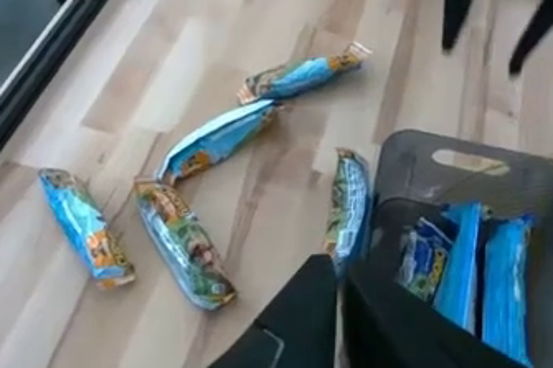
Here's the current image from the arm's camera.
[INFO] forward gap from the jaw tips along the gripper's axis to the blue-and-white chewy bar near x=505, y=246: 265 millimetres.
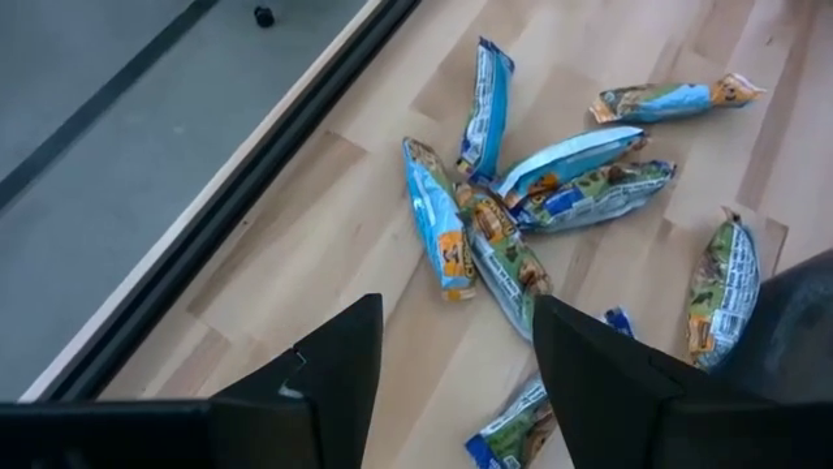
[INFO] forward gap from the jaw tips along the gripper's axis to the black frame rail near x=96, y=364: 126 millimetres.
